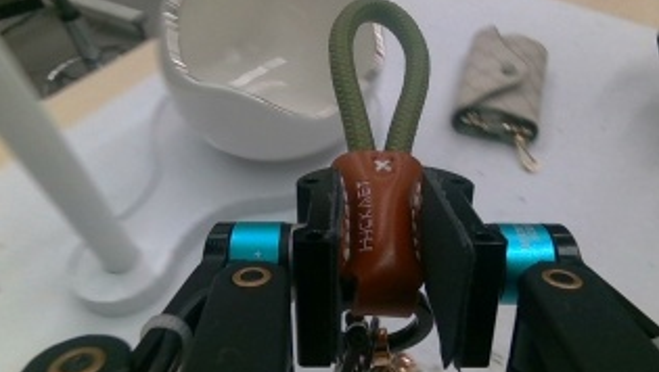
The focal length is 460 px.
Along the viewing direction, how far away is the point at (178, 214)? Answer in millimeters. Around 278 mm.
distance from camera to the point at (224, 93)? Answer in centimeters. Around 23.4 cm.
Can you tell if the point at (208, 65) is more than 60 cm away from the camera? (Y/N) N.
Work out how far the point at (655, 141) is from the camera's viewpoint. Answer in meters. Around 0.326 m.
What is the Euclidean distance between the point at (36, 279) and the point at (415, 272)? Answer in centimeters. Around 26.0 cm.
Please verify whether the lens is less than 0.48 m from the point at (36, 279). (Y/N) Y.
